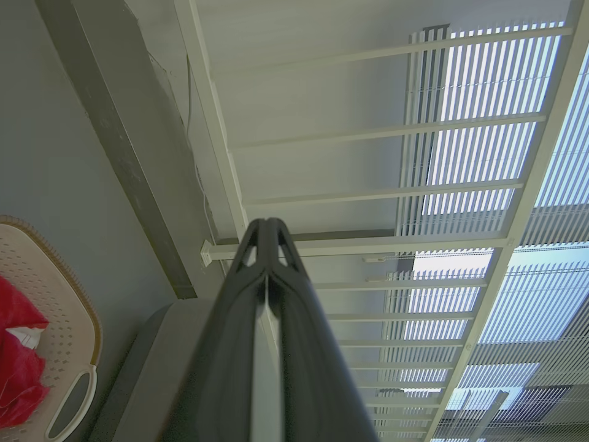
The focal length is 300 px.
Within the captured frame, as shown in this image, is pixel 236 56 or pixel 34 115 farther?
pixel 236 56

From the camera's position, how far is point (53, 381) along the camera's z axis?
385mm

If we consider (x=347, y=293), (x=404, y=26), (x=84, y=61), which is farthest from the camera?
(x=347, y=293)

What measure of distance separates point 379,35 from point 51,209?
0.840 meters

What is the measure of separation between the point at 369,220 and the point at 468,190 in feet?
1.061

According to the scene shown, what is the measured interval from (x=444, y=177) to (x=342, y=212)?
0.340m

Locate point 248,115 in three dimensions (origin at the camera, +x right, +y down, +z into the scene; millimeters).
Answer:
(-145, -334, 930)

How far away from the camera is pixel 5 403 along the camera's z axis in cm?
30.7

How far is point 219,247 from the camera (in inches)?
40.48

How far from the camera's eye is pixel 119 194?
677 mm

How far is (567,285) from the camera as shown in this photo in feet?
4.038

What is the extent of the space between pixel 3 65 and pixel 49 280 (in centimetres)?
35.3

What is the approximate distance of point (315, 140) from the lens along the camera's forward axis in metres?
0.765

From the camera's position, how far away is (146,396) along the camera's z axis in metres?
0.535

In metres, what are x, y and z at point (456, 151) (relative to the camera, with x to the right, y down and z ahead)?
(0.436, -0.188, 0.860)

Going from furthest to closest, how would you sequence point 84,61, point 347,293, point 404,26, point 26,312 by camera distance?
point 347,293 → point 404,26 → point 84,61 → point 26,312

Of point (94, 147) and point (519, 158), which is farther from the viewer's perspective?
point (519, 158)

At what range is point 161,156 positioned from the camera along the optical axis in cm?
75.2

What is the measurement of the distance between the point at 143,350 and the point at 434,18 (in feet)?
3.387

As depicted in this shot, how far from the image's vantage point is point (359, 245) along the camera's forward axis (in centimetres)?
98.9

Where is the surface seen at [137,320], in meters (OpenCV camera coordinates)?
(-0.394, 0.250, 0.713)

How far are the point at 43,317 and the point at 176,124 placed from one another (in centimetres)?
63.2
